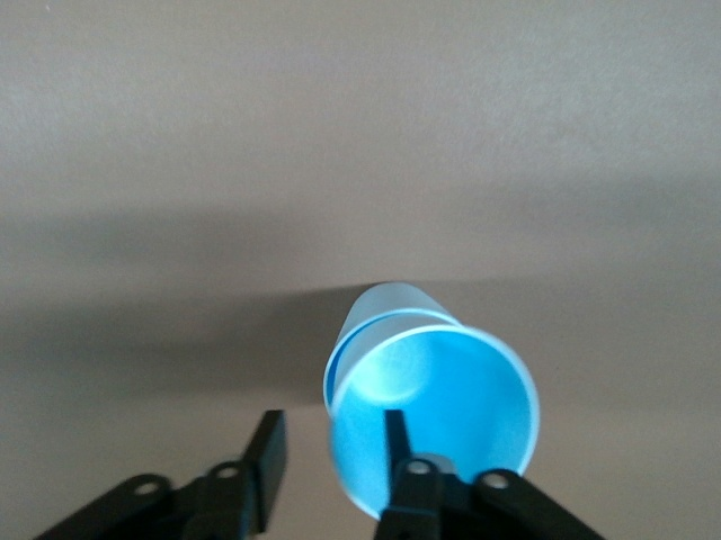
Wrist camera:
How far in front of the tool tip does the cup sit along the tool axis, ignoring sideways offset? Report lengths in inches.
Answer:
3.6 in
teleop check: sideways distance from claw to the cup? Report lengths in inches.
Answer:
1.4 in to the right
